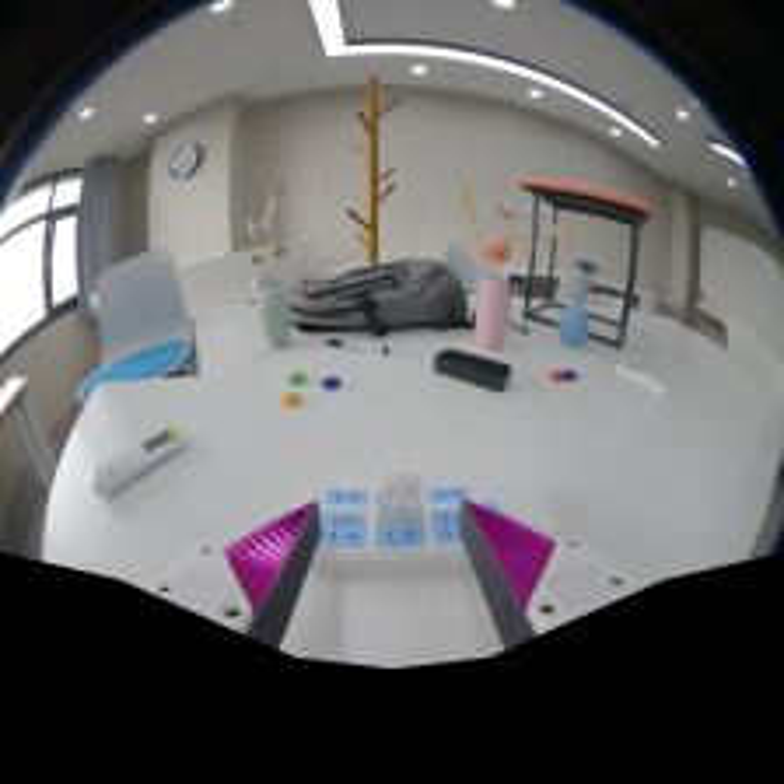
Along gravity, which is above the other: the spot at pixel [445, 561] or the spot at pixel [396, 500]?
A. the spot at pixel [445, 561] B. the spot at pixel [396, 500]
B
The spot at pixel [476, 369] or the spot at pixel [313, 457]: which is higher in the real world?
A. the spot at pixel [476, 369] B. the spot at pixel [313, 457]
A
